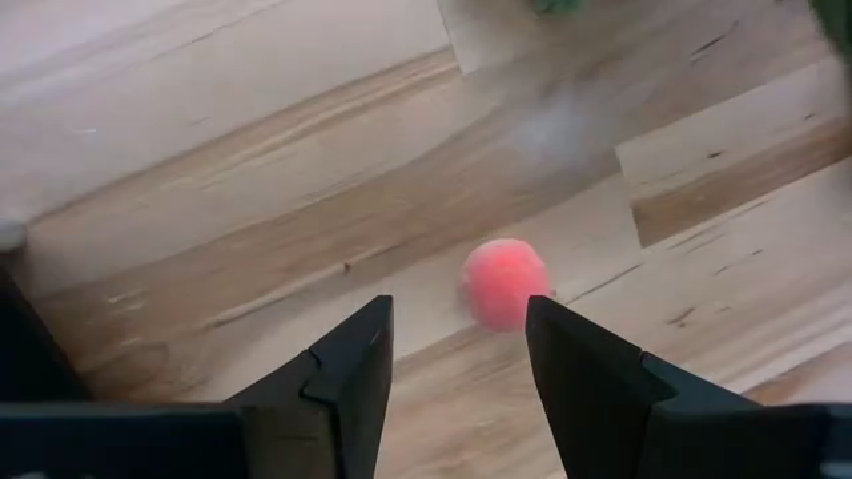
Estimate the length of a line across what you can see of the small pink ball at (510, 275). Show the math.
Physical size ≈ 3.7 cm
Edges: (473, 318), (534, 248)
Size in the image = √((534 − 473)² + (318 − 248)²) = 93 px
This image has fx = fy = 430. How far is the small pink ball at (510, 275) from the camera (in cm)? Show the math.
Distance = focal length × physical size / size in the image = 430 × 3.7 / 93 = 17.1 cm
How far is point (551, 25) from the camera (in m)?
0.15
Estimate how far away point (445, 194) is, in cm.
15.9
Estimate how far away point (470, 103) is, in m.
0.15
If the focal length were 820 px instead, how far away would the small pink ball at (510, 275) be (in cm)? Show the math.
Distance = focal length × physical size / size in the image = 820 × 3.7 / 93 = 32.6 cm
